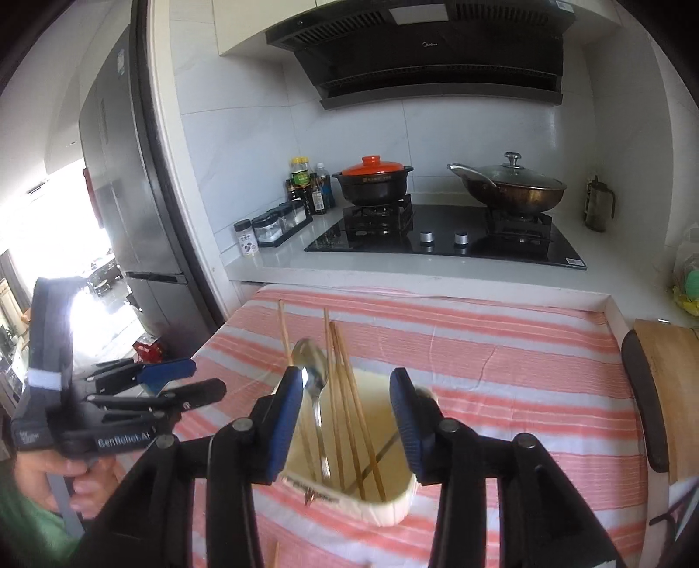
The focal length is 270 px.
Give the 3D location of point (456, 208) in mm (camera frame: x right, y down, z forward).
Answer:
(395, -333, 852)

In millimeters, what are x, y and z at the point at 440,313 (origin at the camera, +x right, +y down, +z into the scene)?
(186, 23, 500)

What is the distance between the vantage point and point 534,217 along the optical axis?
56.3cm

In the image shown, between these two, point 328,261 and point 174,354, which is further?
point 174,354

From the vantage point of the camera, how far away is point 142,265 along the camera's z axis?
951 millimetres

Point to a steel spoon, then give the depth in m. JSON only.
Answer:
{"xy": [311, 372], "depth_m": 0.275}

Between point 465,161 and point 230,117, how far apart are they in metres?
0.840

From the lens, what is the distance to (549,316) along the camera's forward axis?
0.419m

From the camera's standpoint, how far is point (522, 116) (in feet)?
2.024

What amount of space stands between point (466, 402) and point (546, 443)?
0.137m

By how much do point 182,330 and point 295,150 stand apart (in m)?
0.972

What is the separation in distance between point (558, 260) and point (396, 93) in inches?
28.75

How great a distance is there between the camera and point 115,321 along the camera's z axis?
211.6 centimetres

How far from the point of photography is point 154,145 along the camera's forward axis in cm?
50.8

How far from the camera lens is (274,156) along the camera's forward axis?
2.980 ft

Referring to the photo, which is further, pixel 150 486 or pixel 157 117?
pixel 157 117

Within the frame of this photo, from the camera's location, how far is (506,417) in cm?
29.1

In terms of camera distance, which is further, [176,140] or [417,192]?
[417,192]
